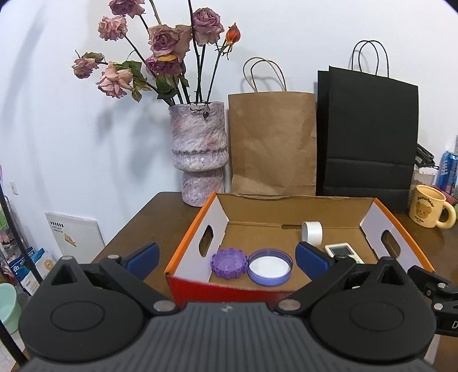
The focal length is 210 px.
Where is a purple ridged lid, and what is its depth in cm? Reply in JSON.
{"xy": [229, 262], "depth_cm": 29.8}
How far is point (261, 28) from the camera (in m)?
0.421
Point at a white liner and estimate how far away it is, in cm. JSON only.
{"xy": [270, 270], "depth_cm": 29.3}
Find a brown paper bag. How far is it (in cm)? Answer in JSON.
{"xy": [272, 143], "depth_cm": 47.3}
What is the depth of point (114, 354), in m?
0.035
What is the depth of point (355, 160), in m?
0.409
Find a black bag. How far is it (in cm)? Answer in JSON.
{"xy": [366, 137], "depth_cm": 38.7}
